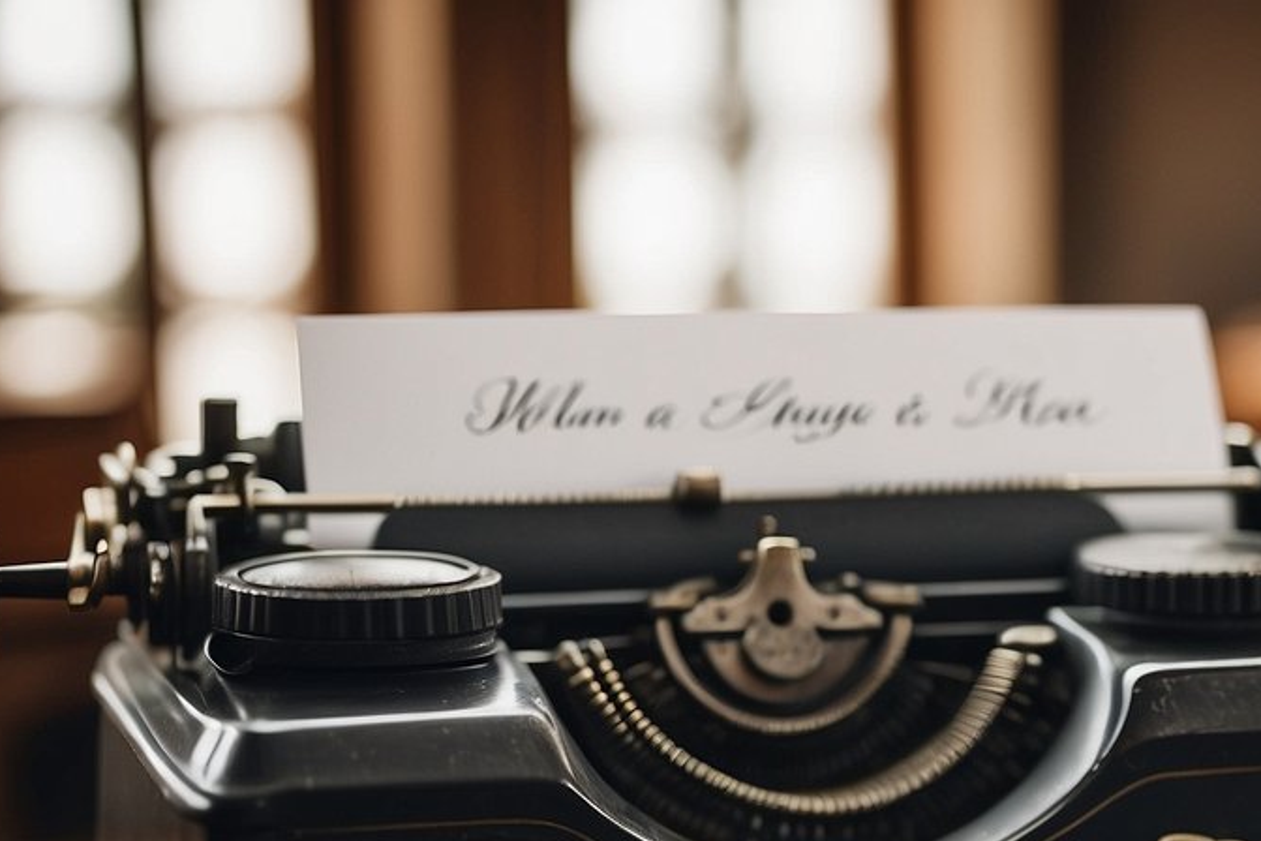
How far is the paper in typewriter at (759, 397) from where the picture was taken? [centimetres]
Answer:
93.0
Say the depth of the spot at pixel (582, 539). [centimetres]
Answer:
89.7
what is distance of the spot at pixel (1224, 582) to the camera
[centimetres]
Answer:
88.2
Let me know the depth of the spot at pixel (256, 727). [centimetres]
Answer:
78.2
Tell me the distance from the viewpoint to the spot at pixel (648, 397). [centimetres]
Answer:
92.3
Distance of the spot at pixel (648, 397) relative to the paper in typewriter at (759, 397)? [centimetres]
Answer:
2.8
